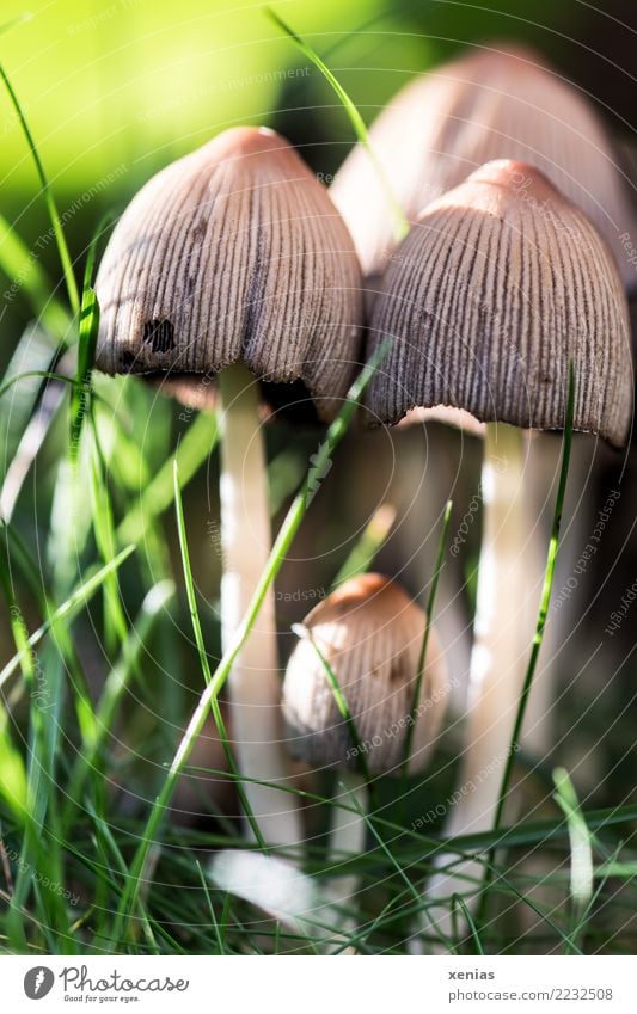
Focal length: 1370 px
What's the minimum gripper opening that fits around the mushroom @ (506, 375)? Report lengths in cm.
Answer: 2.8 cm
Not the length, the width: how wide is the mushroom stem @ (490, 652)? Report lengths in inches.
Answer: 0.2 in
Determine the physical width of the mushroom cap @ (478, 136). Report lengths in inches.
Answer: 1.3 in
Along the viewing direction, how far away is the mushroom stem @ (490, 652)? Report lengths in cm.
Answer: 15.6 cm
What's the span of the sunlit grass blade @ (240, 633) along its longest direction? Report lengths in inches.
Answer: 2.6 in
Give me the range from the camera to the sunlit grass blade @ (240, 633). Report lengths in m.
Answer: 0.144 m
